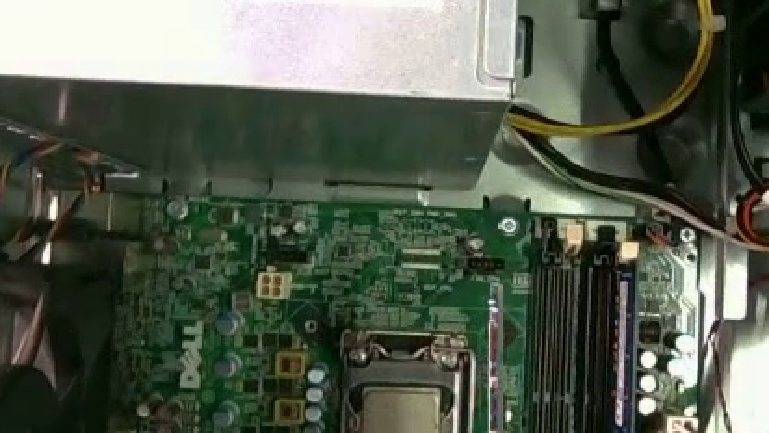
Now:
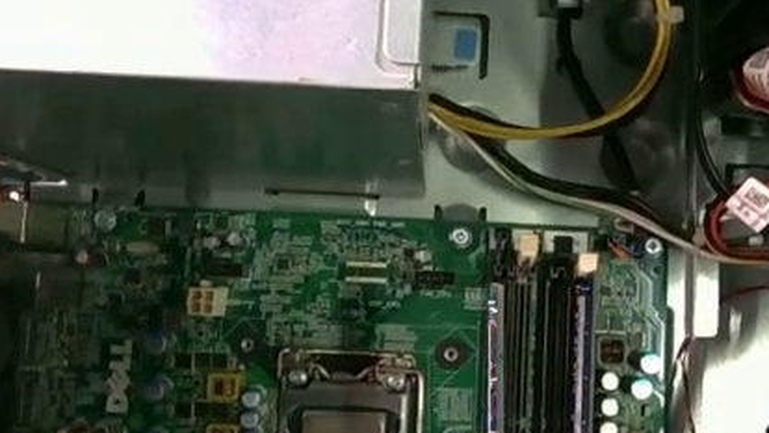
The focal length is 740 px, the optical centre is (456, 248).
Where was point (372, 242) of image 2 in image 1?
[426, 231]
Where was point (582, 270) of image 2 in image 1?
[623, 257]
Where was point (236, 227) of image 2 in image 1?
[300, 217]
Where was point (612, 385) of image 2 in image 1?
[649, 363]
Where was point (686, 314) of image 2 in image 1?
[716, 298]
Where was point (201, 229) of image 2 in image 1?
[267, 218]
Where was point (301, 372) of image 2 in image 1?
[362, 351]
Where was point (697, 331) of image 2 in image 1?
[726, 314]
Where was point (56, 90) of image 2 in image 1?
[186, 99]
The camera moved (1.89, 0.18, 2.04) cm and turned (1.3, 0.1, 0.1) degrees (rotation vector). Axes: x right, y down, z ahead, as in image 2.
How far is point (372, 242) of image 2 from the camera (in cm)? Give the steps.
Match in image 1: (426, 231)
Lens distortion: small
Without the rotation = (426, 231) rotated by (-1.3, -0.1, -0.1) degrees = (425, 248)
Shift in x = 425 - 372 = 53 px
Pixels from centre = 425 - 456 = -31 px
Depth = (focal length × move right - pixels from centre × move ahead) / shift = (740 × 1.89 - (-31) × 2.04) / 53 = (1398.6 - (-63.24)) / 53 = 1461.84 / 53 = 27.6 cm
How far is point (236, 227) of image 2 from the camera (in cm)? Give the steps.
Match in image 1: (300, 217)
Lens distortion: small
Without the rotation = (300, 217) rotated by (-1.3, -0.1, -0.1) degrees = (299, 234)
Shift in x = 299 - 236 = 63 px
Pixels from centre = 299 - 456 = -157 px
Depth = (focal length × move right - pixels from centre × move ahead) / shift = (740 × 1.89 - (-157) × 2.04) / 63 = (1398.6 - (-320.28)) / 63 = 1718.88 / 63 = 27.3 cm
